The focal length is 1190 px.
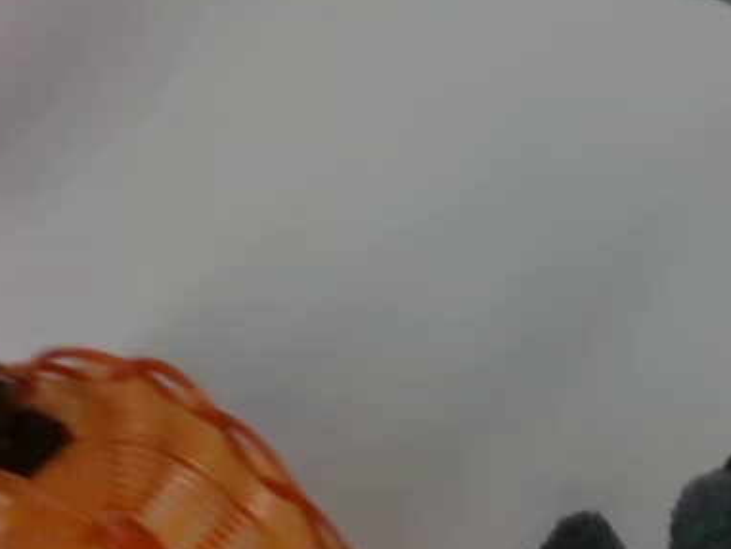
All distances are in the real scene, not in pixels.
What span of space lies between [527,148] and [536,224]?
0.105 ft

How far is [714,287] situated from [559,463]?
0.085 m

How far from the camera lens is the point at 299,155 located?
466 mm

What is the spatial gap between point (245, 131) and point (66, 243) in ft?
0.283

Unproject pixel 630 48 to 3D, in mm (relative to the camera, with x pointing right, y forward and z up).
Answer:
(104, 473, 89)

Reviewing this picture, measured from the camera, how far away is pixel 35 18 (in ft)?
1.746

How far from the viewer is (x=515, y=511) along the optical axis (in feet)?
1.348

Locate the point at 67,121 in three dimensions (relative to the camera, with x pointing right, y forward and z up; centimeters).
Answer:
(-12.7, 50.2, 6.6)

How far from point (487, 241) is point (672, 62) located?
0.105 metres

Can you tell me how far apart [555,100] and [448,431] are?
13.8 centimetres

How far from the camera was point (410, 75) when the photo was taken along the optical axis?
1.552 ft

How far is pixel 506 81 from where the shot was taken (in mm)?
470

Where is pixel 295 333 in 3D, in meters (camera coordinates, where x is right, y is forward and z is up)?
(-0.026, 0.444, -0.022)

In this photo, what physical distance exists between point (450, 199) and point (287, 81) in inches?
3.44

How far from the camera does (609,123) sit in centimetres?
46.0

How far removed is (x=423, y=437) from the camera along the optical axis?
1.386ft

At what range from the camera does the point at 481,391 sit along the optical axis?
1.397ft

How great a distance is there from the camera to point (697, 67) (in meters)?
0.467
